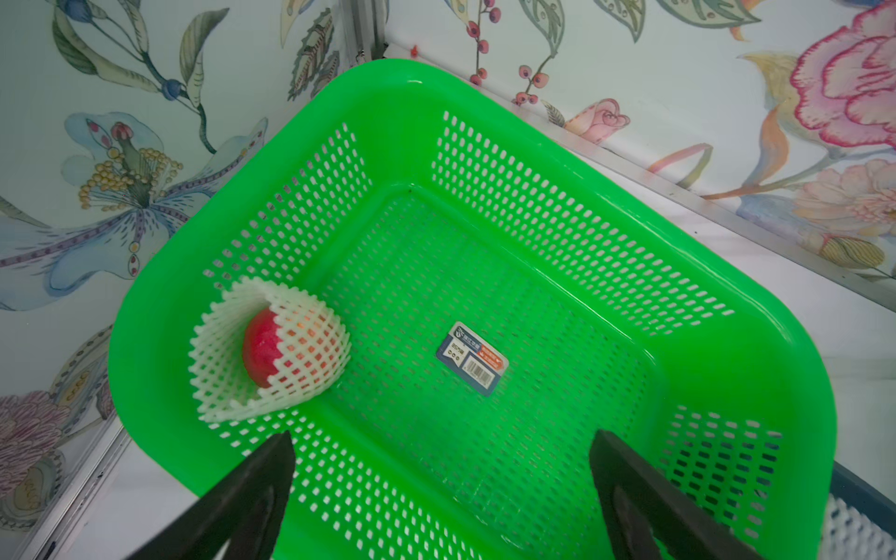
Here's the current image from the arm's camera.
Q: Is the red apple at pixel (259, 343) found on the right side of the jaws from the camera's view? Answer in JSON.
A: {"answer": false}
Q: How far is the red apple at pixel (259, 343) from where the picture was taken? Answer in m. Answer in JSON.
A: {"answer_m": 0.190}
